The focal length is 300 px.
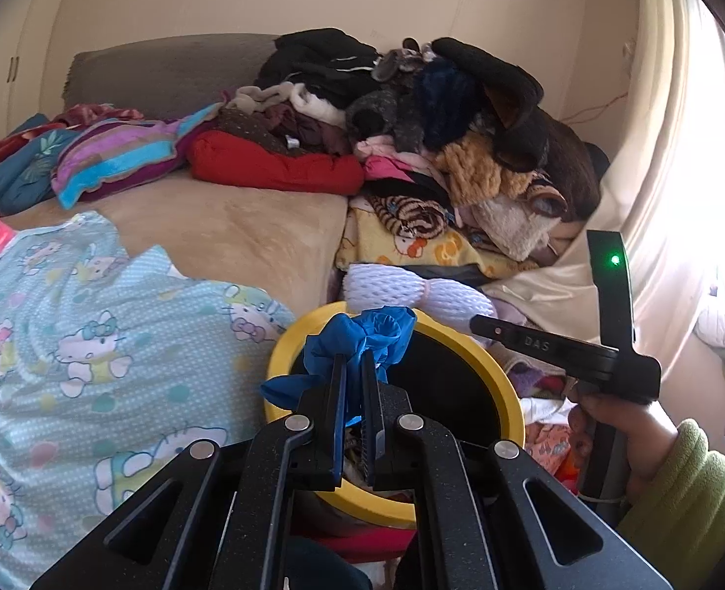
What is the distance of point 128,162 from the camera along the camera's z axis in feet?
1.733

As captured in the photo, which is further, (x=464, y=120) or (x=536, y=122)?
(x=464, y=120)

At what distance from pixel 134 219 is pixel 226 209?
8.14 inches

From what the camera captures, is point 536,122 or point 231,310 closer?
point 231,310

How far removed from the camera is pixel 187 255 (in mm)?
409

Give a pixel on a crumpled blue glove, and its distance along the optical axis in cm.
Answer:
[365, 334], 12.9 cm

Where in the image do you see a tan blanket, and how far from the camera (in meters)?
(231, 235), 0.501 meters

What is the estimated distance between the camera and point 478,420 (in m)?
0.331

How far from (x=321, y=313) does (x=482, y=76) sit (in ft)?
2.661

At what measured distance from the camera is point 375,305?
0.839 feet

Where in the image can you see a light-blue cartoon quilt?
(78, 334)

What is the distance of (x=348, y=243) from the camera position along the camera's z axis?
0.881 metres

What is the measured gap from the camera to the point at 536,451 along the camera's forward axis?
0.507 m

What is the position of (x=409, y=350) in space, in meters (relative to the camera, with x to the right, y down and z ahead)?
(0.063, 0.074, 0.399)

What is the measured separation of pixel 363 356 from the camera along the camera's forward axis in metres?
0.116

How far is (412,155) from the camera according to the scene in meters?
0.799

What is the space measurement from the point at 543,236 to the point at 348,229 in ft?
1.906

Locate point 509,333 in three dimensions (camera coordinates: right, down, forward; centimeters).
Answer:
(11.1, 2.9, 20.8)

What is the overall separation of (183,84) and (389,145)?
1.190 m

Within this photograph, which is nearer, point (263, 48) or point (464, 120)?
point (464, 120)
